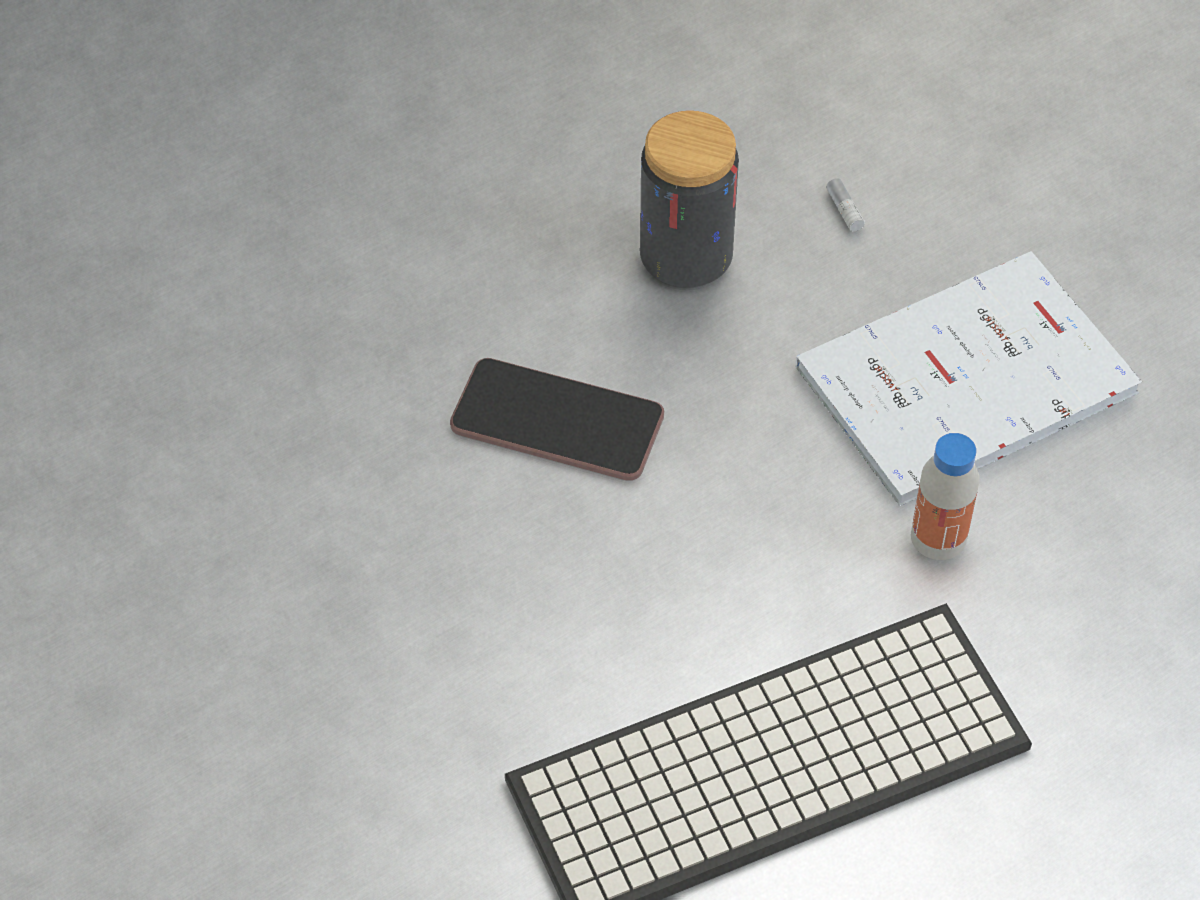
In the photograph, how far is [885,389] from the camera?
194.7 cm

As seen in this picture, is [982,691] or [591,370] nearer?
[982,691]

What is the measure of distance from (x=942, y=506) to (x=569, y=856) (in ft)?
1.25

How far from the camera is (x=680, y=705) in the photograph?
1798 millimetres

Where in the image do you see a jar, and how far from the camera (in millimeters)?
(688, 198), 1931 millimeters

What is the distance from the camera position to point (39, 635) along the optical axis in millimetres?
1835

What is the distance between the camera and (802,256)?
204.7 cm

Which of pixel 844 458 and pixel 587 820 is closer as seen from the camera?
pixel 587 820

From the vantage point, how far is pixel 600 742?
1.76 metres

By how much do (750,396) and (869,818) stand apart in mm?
382

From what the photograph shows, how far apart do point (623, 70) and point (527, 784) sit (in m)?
0.72

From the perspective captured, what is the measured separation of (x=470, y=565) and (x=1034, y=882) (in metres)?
0.48

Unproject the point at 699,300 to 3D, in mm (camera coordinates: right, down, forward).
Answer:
(82, -123, 2020)

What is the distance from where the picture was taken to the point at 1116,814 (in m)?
1.75

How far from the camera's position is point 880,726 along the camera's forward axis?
5.800 ft

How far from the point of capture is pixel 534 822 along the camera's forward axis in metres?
1.73

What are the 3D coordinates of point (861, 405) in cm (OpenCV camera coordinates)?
(20.7, -3.5, 193.8)

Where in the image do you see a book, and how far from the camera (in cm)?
[967, 372], 195.6 cm
